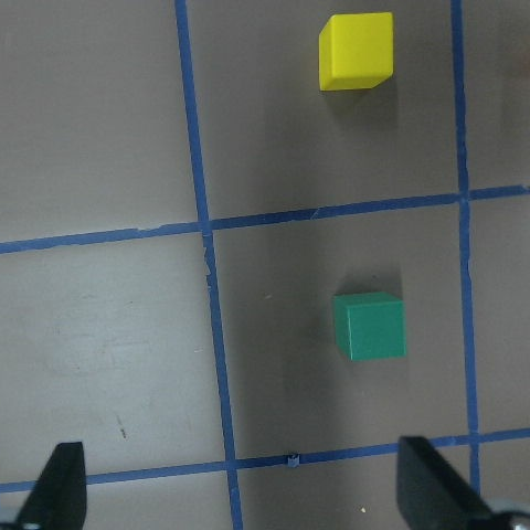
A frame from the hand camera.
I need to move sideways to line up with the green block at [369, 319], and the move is 5.3 inches right.
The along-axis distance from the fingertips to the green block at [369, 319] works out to 11.0 inches.
